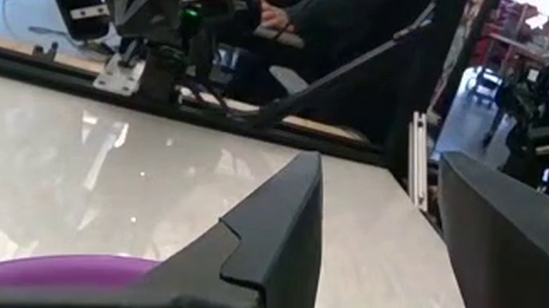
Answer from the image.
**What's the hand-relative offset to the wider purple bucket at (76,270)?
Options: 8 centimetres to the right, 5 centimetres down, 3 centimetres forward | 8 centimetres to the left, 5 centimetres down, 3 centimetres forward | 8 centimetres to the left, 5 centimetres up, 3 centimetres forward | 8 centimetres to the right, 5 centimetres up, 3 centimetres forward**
8 centimetres to the left, 5 centimetres down, 3 centimetres forward

